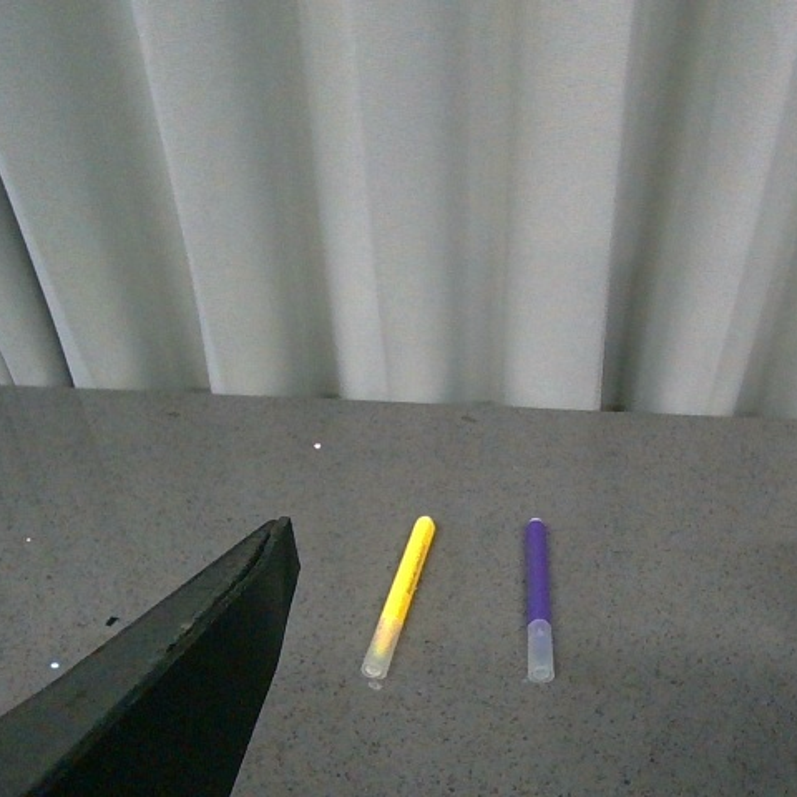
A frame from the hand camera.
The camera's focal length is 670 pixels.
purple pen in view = yep
